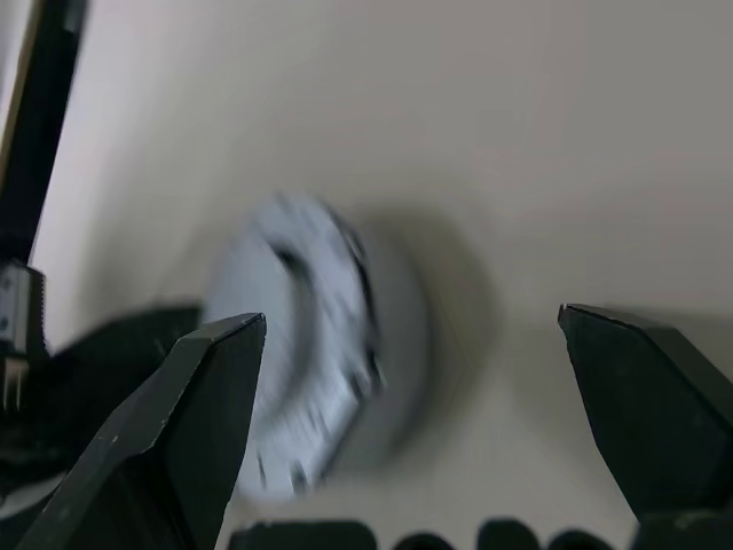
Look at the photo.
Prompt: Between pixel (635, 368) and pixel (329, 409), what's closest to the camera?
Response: Pretty sure it's pixel (635, 368).

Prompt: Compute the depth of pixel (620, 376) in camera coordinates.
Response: 8.0cm.

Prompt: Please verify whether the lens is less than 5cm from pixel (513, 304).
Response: No

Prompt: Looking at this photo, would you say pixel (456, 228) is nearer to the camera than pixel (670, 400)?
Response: No

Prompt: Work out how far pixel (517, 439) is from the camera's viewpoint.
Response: Pixel (517, 439) sits about 11.2cm away.

